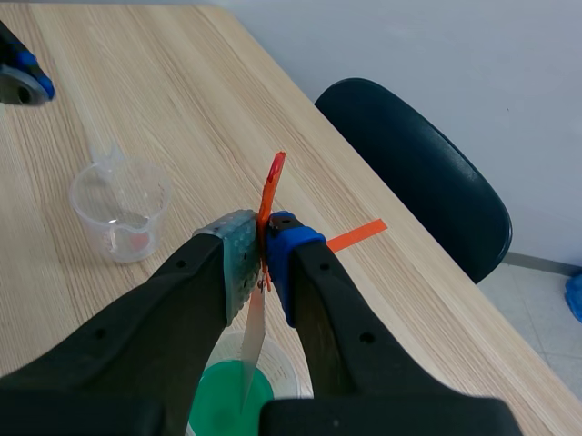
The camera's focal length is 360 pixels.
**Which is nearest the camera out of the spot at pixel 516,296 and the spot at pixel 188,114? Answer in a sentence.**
Of the spot at pixel 516,296 and the spot at pixel 188,114, nearest the camera position is the spot at pixel 188,114.

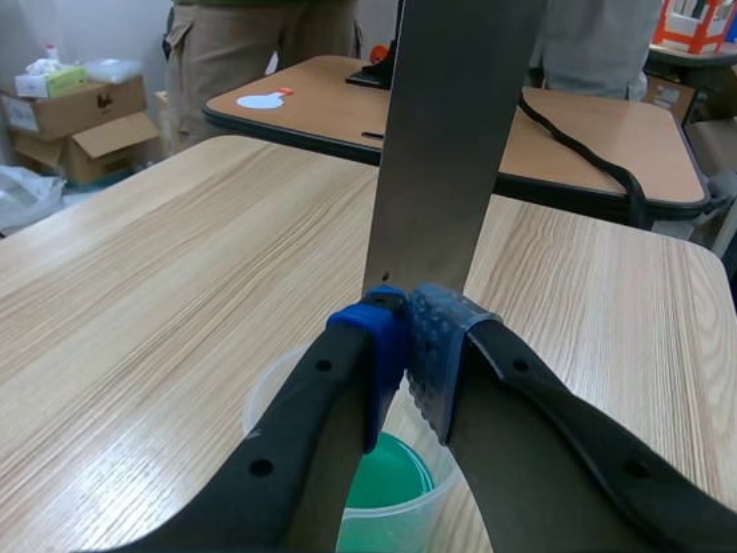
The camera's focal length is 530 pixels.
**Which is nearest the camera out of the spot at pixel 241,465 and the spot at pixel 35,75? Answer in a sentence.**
Of the spot at pixel 241,465 and the spot at pixel 35,75, nearest the camera position is the spot at pixel 241,465.

